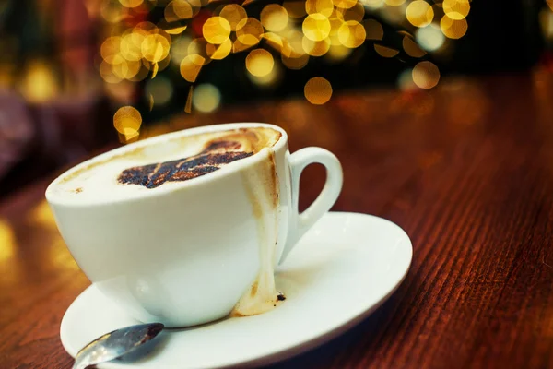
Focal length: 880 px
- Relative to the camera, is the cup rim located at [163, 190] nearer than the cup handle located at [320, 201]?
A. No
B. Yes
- B. Yes
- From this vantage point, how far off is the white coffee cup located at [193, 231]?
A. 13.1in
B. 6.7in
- A. 13.1in
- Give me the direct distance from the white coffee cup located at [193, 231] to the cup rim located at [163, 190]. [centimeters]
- 2.0cm
